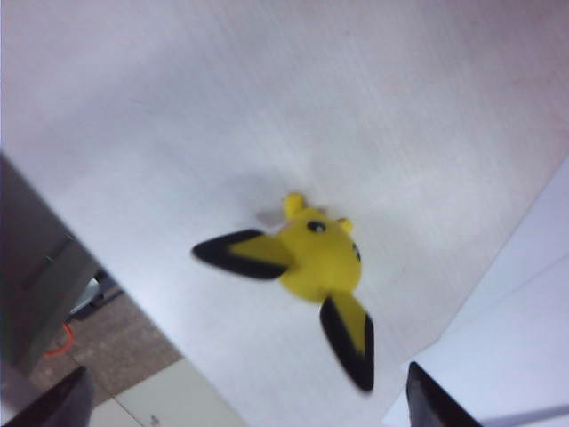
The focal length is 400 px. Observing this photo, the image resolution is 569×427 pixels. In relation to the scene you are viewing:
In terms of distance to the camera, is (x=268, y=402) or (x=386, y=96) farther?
(x=268, y=402)

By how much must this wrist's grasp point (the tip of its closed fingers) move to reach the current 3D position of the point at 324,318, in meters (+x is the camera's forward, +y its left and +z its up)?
(0.033, -0.020, 0.003)

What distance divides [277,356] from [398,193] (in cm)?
10.0

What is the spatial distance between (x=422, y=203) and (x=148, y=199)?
0.119m

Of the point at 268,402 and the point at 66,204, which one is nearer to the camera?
the point at 66,204

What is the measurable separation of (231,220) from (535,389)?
187mm

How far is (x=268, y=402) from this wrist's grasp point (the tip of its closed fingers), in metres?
0.133

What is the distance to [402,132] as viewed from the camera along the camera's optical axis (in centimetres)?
16.8

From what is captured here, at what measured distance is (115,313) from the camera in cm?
110.1

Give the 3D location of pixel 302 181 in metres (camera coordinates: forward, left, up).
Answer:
(0.173, -0.006, 0.013)

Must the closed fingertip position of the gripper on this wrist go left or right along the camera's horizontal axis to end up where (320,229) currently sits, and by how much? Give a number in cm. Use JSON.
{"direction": "right", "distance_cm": 1.9}

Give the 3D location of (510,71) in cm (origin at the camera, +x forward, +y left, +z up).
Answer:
(16.1, -8.8, 5.6)

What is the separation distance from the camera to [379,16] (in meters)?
0.152

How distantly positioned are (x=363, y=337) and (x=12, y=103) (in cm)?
15.7

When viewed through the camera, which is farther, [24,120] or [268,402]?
[268,402]

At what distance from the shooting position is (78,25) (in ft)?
0.490

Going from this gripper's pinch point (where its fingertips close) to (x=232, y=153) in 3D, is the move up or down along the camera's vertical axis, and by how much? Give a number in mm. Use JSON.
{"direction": "up", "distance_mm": 61}

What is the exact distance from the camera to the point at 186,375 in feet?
3.960

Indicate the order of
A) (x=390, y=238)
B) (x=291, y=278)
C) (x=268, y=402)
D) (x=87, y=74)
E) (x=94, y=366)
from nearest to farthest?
1. (x=291, y=278)
2. (x=87, y=74)
3. (x=390, y=238)
4. (x=268, y=402)
5. (x=94, y=366)

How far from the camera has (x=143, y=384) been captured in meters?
1.214

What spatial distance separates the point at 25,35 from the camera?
0.150 metres

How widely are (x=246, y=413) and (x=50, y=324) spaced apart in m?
0.313

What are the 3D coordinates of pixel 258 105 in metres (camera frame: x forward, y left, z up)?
(0.161, 0.012, 0.043)

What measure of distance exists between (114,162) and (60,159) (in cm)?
2.2

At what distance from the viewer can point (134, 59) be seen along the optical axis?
0.154 m

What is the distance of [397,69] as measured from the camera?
0.159 meters

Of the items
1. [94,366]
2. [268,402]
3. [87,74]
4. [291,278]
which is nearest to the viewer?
[291,278]
